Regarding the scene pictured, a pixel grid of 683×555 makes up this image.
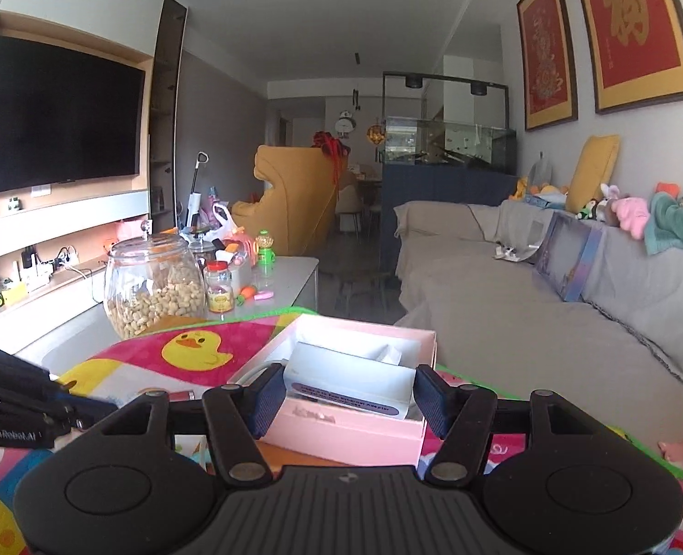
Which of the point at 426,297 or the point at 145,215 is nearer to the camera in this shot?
the point at 426,297

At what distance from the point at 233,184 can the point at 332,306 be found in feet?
9.373

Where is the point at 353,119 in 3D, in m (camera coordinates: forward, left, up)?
(5.289, -0.193, 2.648)

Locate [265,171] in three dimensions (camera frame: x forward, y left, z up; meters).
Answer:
(2.007, 0.468, 0.652)

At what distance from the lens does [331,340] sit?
18.88 inches

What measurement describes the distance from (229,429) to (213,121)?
4.186 meters

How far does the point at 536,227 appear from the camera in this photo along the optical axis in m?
1.457

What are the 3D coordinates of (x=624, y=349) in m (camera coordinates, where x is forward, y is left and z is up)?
(0.587, -0.666, -0.163)

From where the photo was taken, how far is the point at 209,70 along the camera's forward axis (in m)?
3.261

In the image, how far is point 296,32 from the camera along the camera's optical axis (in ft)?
10.734

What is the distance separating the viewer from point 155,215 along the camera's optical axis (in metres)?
2.737

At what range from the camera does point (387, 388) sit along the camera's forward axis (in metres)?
0.126

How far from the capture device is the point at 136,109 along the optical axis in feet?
7.192

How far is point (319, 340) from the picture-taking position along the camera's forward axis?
1.584 feet

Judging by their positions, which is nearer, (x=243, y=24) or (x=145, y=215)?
(x=145, y=215)

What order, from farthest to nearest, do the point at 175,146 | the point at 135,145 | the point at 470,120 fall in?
the point at 470,120 → the point at 175,146 → the point at 135,145

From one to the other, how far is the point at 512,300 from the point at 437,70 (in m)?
3.861

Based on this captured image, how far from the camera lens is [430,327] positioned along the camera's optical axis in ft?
2.900

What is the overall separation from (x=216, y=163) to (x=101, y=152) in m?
1.821

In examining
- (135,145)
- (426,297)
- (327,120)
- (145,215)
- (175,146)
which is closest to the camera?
(426,297)

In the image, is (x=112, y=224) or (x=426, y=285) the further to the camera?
(x=112, y=224)

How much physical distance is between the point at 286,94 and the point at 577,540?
6042mm

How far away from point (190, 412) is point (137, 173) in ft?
9.688
